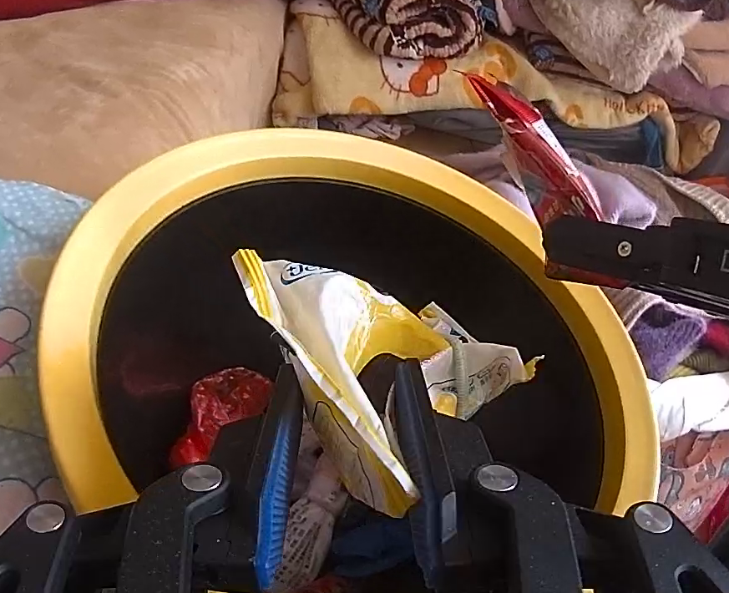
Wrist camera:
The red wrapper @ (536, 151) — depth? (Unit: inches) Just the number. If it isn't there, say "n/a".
7.4
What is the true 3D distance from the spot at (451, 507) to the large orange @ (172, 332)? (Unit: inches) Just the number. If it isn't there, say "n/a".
n/a
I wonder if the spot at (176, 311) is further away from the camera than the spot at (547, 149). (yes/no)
yes
